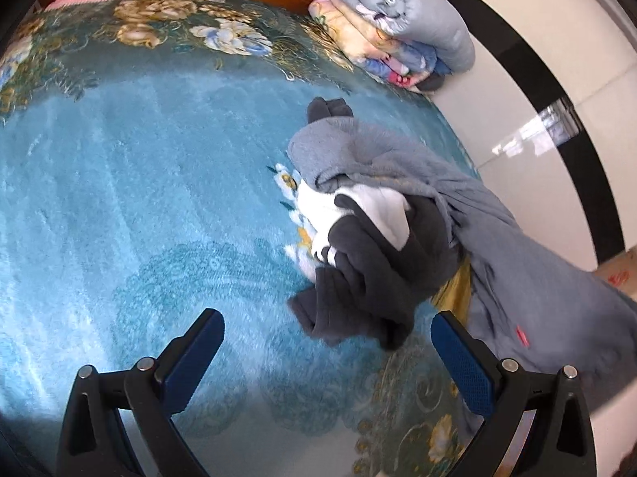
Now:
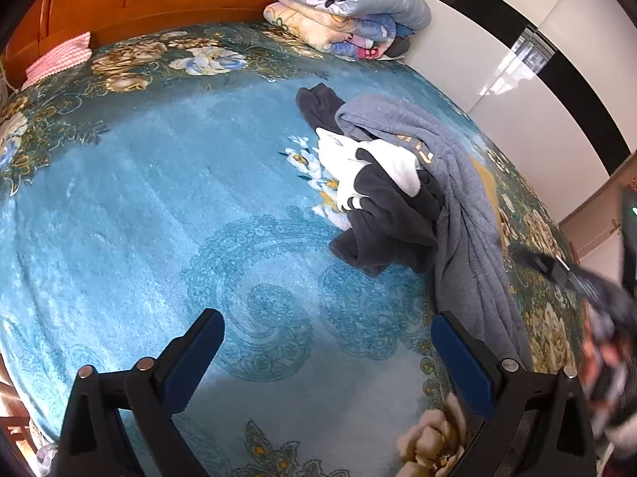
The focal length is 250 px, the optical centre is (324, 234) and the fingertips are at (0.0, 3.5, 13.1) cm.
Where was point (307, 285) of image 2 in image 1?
[252, 342]
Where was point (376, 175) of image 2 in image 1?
[358, 228]
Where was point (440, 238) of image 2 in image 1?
[417, 321]
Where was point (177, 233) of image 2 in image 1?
[121, 240]
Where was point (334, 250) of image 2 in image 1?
[293, 308]
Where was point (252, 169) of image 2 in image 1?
[231, 180]
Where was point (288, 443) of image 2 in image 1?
out of view
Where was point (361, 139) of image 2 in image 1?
[358, 180]
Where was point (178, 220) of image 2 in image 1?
[127, 224]
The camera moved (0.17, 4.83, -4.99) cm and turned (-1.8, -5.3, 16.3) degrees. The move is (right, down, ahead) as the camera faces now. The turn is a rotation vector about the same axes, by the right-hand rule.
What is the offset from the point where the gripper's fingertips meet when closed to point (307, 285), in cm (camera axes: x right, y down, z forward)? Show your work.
Same point in image 1: (252, 342)
Lens distortion: too large to triangulate
Depth ≈ 25.9 cm
Right of the camera = (x − centre x) × depth ÷ focal length = (307 − 324) × 25.9 ÷ 250 = -1.8 cm
Down from the camera = (y − centre y) × depth ÷ focal length = (285 − 234) × 25.9 ÷ 250 = 5.3 cm
Offset = (right, down, depth) − fingertips = (-1.8, 5.3, 25.9) − (0.0, 3.5, 13.1) = (-1.8, 1.8, 12.8) cm
If I closed now, would that point be between the fingertips? no
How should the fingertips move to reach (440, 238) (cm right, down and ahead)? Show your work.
Same point in image 1: (417, 321)
Lens distortion: too large to triangulate
Depth ≈ 28.7 cm
Right of the camera ≈ 14.5 cm
Down from the camera ≈ 0.4 cm
Offset = (right, down, depth) − fingertips = (14.5, 0.4, 28.7) − (0.0, 3.5, 13.1) = (14.5, -3.1, 15.6) cm
If I closed now, would that point be between the fingertips? no
